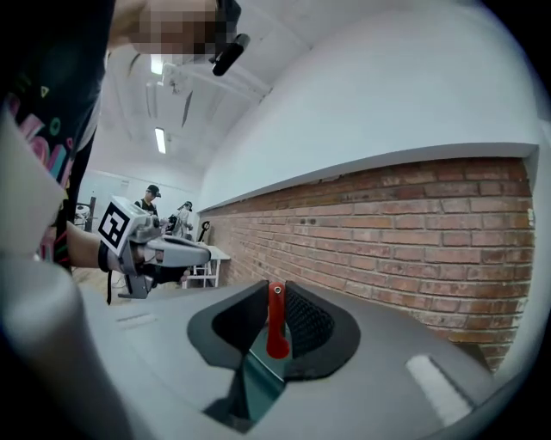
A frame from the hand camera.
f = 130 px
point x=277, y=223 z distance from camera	36 inches
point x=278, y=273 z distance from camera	32 inches
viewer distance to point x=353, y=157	17 inches
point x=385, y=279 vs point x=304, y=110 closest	Point x=385, y=279
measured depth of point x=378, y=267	16 inches
